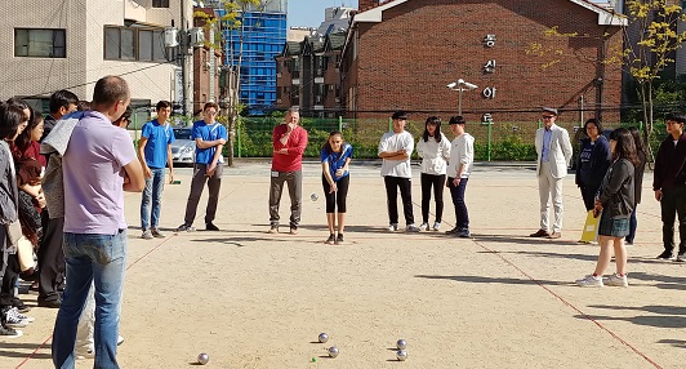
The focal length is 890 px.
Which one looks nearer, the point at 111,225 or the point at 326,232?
the point at 111,225

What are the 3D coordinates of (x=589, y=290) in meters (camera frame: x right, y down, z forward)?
(2.55, 1.10, 9.13)

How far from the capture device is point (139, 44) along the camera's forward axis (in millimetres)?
48919

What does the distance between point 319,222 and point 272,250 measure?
376 cm

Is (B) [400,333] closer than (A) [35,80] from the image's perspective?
Yes

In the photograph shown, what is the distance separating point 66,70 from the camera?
4700cm

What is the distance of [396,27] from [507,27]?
5739 mm

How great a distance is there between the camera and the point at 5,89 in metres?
46.8

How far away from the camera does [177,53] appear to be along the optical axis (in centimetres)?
5044

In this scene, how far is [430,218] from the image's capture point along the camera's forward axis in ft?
53.2

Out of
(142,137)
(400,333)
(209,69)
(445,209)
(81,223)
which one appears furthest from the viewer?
(209,69)

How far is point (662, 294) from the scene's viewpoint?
9.00 meters

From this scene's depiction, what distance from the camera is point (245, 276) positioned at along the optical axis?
9.84m

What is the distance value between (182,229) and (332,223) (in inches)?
103

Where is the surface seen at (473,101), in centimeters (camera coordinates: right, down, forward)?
(682, -434, 4625)

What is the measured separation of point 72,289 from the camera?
5.29 m

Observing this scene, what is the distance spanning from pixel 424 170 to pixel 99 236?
972 centimetres

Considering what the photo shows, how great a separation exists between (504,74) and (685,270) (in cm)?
3639

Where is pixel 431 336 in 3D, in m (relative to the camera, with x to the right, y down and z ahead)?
(0.70, 1.20, 7.04)

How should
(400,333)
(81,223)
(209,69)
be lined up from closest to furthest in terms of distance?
1. (81,223)
2. (400,333)
3. (209,69)

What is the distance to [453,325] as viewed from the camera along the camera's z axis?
7.43 metres

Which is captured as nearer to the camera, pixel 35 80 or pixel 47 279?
pixel 47 279

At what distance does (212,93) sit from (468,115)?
89.4 feet
